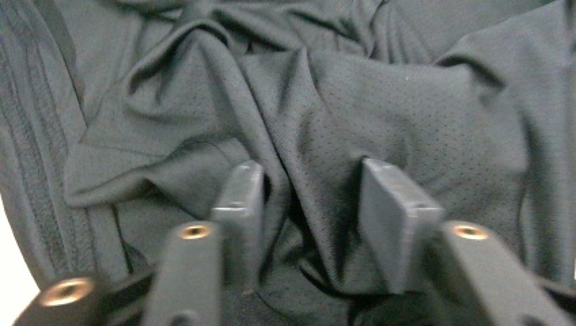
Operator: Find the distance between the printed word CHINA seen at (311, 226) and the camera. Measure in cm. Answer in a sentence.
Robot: I can't tell, because I don't see any printed word CHINA.
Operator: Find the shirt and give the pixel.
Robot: (379, 107)
